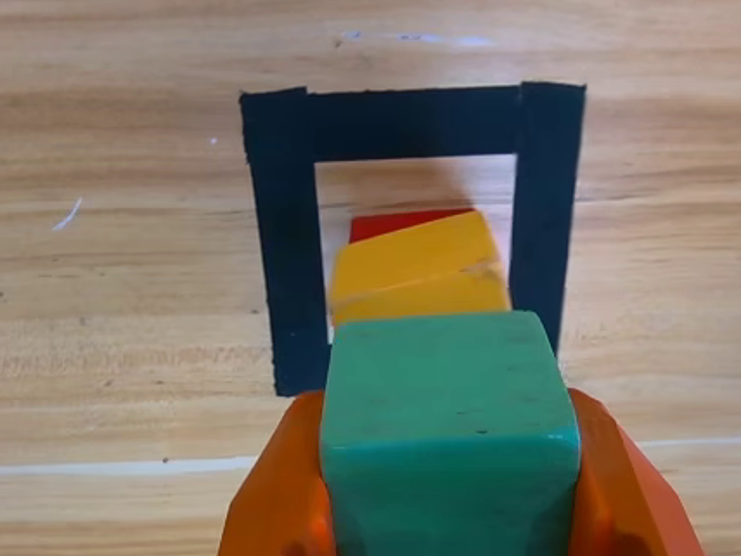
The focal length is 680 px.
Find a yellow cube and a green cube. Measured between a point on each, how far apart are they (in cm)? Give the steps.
Yellow cube: at (433, 267), depth ≈ 14.9 cm
Green cube: at (449, 430), depth ≈ 10.3 cm
Offset in the image plane ≈ 3.2 cm
Depth offset = 14.9 − 10.3 = 4.6 cm
Straight-line distance = √(offset in the image plane² + depth offset²) = √(3.2² + 4.6²) = 5.6 cm
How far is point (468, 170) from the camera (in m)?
0.212
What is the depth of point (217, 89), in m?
0.198
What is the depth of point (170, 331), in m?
0.235
